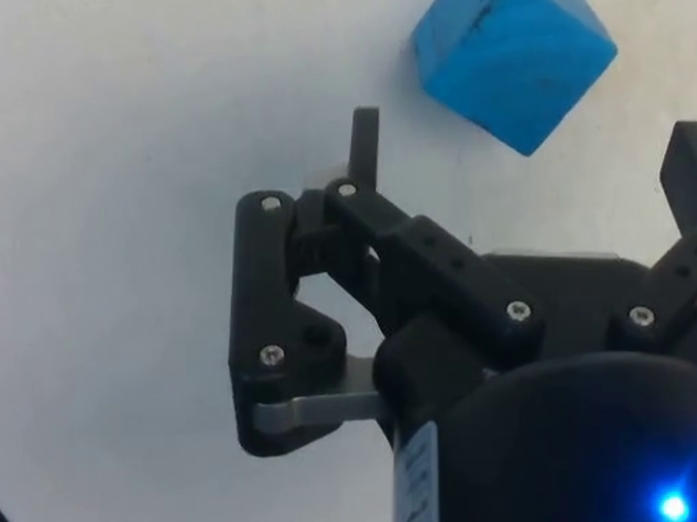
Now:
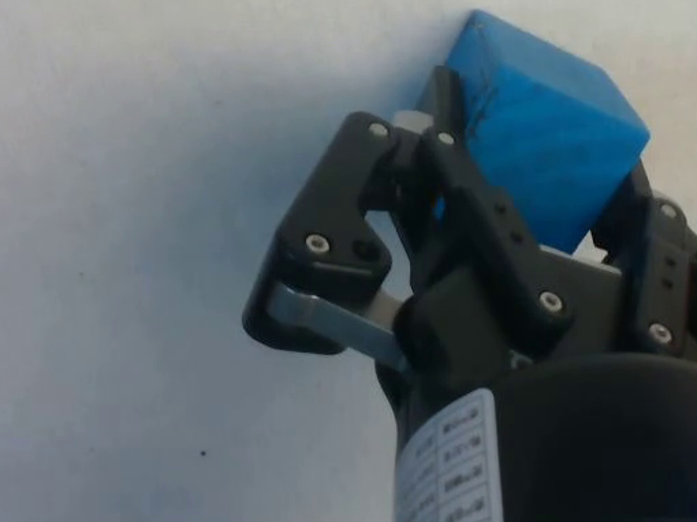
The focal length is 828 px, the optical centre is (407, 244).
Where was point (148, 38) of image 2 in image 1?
out of view
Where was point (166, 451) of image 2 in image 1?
[221, 320]
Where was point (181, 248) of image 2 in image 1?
[230, 136]
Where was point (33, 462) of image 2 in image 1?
[112, 324]
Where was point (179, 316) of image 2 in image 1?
[230, 198]
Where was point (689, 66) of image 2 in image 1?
out of view
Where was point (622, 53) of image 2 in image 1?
out of view
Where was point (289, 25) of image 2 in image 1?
out of view
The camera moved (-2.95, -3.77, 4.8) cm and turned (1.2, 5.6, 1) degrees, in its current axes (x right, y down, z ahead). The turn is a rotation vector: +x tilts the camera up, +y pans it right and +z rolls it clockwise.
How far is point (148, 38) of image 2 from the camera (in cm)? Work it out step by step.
Same point in image 1: out of view, so can't triangulate
Depth by eye ≈ 25.4 cm
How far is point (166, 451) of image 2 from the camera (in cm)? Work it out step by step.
Same point in image 1: (221, 320)
Lens distortion: small
Without the rotation = (221, 320) rotated by (-1.2, -5.6, -1) degrees = (135, 344)
Disparity in y = 344 − 451 = -107 px
Pixels from centre = 344 − 244 = 100 px
Depth = (focal length × move down − pixels from centre × move ahead) ÷ disparity = (828 × (-3.77) − 100 × 4.8) ÷ (-107) = (-3121.56 − 480) ÷ (-107) = -3601.56 ÷ (-107) = 33.7 cm
